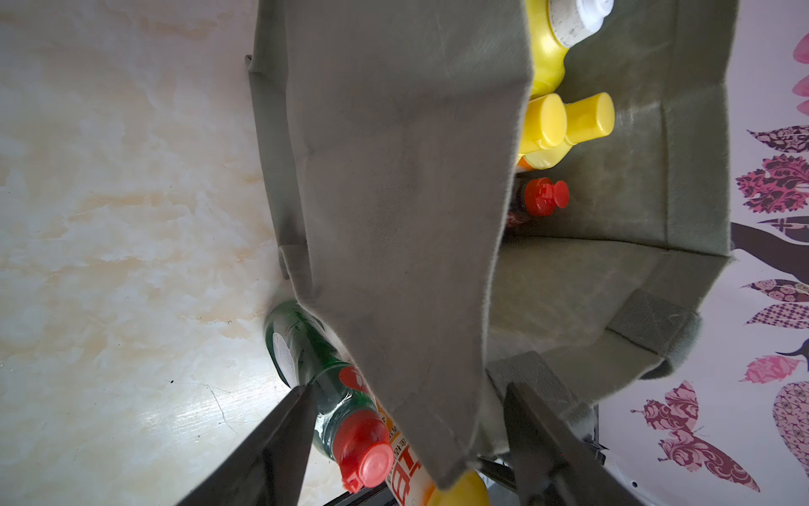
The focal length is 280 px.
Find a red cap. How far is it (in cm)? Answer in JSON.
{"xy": [360, 448], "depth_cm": 14.6}
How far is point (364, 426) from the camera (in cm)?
15.6
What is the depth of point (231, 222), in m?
0.277
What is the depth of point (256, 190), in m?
0.288
